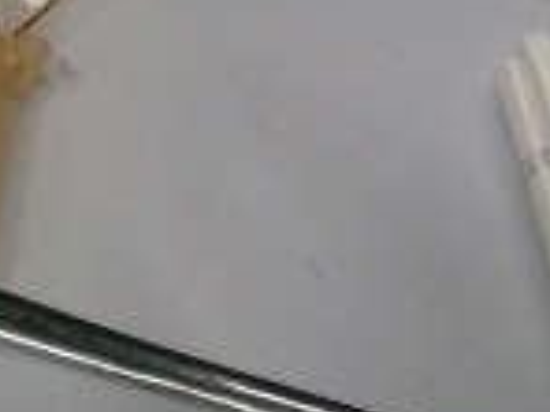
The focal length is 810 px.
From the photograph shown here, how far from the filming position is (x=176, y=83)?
0.198m

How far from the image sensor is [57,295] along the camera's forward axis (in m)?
0.163

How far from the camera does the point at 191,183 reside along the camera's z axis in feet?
0.582

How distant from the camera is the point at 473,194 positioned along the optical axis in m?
0.166

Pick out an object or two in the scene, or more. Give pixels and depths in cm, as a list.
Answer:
- spoon handle (284, 406): 14.2 cm

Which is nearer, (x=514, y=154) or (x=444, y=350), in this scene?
(x=444, y=350)

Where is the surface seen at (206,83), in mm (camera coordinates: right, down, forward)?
(-17, -30, 197)

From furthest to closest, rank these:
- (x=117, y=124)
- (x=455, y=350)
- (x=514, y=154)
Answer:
(x=117, y=124) → (x=514, y=154) → (x=455, y=350)

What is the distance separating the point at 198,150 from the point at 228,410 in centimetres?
6.3

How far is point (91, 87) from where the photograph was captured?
0.201 metres

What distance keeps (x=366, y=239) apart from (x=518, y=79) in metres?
0.050

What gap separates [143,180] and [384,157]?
2.10 inches

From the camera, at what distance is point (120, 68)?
20.4 cm

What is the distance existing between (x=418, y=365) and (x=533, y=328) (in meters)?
0.022

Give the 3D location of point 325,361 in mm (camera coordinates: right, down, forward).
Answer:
(9, 28, 147)

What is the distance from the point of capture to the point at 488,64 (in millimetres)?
189

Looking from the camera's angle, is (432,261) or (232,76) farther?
(232,76)

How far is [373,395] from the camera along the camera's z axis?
14.2 cm
